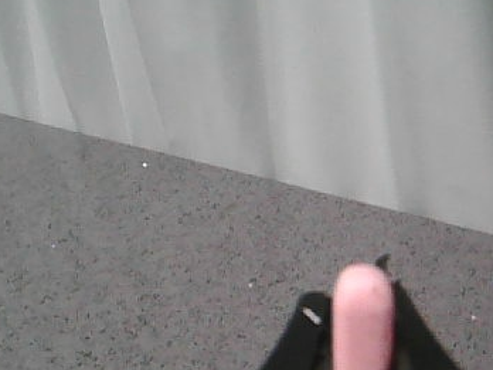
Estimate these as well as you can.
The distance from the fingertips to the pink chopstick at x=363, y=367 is 2.9 cm.
